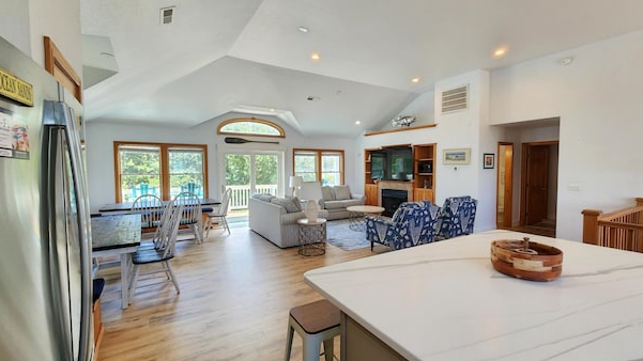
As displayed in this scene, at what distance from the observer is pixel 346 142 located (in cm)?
1000

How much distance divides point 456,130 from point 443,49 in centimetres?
194

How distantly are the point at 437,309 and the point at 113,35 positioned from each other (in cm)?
346

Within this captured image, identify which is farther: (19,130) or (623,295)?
(623,295)

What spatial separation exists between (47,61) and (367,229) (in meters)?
4.26

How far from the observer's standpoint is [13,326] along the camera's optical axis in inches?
27.0

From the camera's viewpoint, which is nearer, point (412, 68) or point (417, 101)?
point (412, 68)

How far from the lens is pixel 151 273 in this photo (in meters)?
4.06

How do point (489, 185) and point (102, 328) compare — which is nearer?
point (102, 328)

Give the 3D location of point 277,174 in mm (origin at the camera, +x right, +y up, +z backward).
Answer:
(-1335, 178, -8966)

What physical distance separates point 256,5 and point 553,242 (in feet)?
11.6

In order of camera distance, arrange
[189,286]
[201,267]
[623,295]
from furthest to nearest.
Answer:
[201,267], [189,286], [623,295]

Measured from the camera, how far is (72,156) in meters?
0.93

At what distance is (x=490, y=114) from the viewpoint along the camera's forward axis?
5.90 m

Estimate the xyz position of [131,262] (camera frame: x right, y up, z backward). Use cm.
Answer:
(-209, -90, -324)

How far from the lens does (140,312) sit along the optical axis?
117 inches

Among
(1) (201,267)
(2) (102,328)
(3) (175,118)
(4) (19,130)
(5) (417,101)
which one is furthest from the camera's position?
(5) (417,101)

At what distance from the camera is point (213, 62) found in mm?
5282

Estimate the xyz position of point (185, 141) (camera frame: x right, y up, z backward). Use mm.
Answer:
(-3478, 1000, -7562)

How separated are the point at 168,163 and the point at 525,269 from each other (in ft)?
25.7

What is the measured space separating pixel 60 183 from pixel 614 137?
627cm

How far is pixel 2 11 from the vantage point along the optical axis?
3.28ft

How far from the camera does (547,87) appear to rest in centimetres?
505
